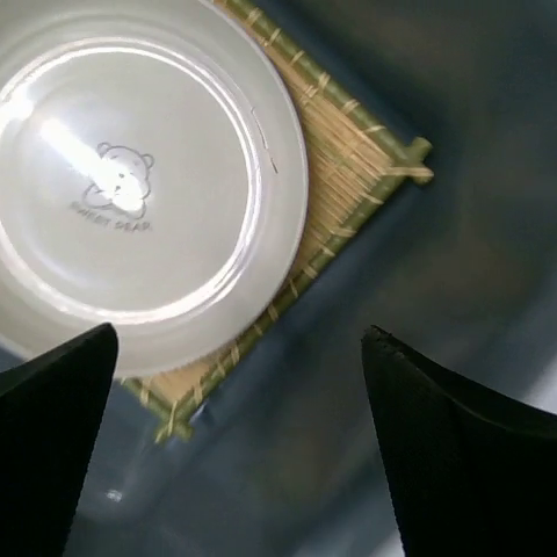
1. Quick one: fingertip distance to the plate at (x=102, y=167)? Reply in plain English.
Around 14.9 cm, I'd say.
